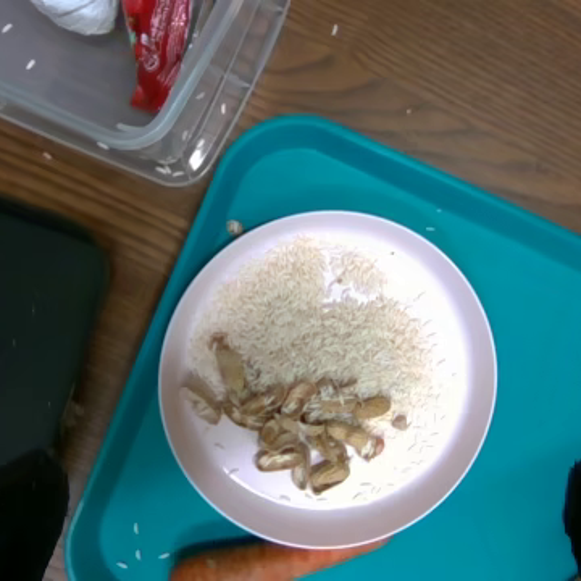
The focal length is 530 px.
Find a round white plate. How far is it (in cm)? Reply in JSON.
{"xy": [346, 518], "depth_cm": 30.0}
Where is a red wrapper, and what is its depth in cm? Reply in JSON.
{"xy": [157, 62], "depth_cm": 25.0}
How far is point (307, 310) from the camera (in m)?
0.294
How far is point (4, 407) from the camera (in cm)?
28.3
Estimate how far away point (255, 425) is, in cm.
29.0
